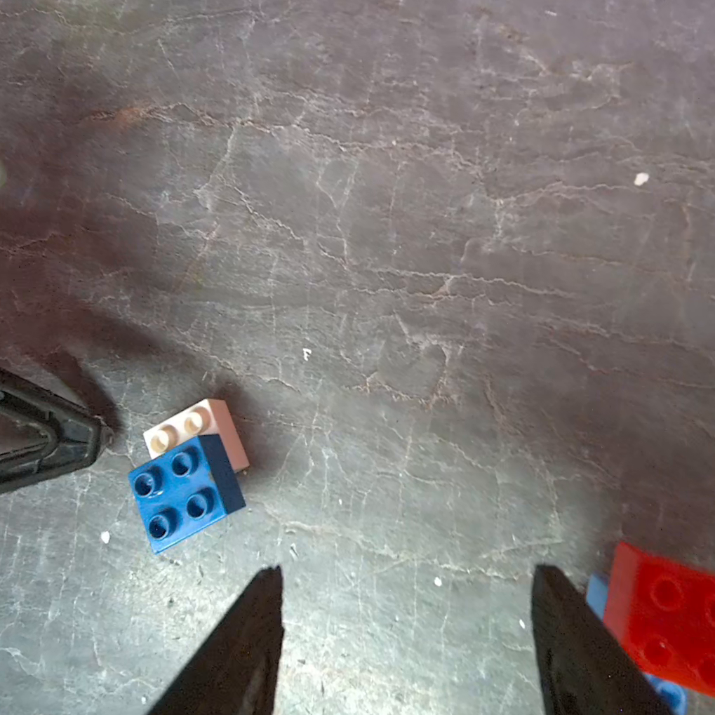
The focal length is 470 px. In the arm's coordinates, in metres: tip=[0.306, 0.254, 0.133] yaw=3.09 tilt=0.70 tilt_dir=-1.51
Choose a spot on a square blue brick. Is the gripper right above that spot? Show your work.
Square blue brick: at (186, 490)
Spot straight below the gripper: (428, 517)
Gap right in the image ~ -0.093 m
Gap up in the image ~ 0.012 m
Image right, in the arm's axes = (cos(yaw), sin(yaw)) = (cos(3.09), sin(3.09)) = (-0.999, 0.052)
Image up, in the arm's axes = (-sin(yaw), cos(yaw)) = (-0.052, -0.999)
Move = gap right * image right + gap up * image up = -0.093 * (-0.999, 0.052) + 0.012 * (-0.052, -0.999) = (0.092, -0.017) m
Goal = tip + move = (0.306, 0.254) + (0.092, -0.017) = (0.398, 0.237) m
Length of the move = sqrt(0.092**2 + (-0.017)**2) = 0.094 m
Lined up (within 0.02 m)? 0.094 >= 0.02, so no
